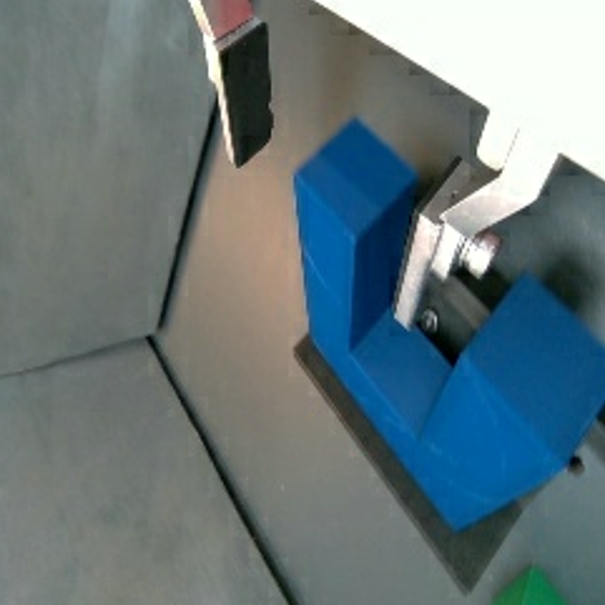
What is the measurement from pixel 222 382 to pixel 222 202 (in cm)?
11.1

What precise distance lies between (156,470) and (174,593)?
2.94 inches

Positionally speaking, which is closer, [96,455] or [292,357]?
[292,357]

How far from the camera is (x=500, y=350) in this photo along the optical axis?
10.4cm

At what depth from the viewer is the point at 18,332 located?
367 millimetres

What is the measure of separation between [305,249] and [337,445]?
131 millimetres

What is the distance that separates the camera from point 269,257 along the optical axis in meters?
0.274

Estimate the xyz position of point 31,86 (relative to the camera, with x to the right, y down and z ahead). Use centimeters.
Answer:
(-19.6, -11.7, 27.9)

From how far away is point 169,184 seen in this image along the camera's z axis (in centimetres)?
30.7

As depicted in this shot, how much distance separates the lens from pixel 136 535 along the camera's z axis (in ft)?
1.052

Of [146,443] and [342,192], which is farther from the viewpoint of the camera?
[146,443]

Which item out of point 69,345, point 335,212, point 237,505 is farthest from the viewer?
point 69,345

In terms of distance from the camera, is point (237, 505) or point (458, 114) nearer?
point (458, 114)

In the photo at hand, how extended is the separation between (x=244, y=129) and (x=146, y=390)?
27.2 cm

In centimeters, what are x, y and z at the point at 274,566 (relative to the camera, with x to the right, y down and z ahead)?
(-2.2, 15.5, 30.7)

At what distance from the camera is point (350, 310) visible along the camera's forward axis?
15.0 centimetres

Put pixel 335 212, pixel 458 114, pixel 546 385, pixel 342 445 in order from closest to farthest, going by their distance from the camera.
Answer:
pixel 546 385
pixel 335 212
pixel 458 114
pixel 342 445

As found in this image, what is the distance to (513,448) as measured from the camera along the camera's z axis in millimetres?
104

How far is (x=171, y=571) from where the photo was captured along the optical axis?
0.308 meters

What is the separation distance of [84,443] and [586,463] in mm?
374

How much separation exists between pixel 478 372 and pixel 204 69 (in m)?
0.247

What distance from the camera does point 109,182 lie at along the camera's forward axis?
0.308 m

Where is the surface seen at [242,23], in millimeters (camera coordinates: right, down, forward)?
(-20, -68, 126)
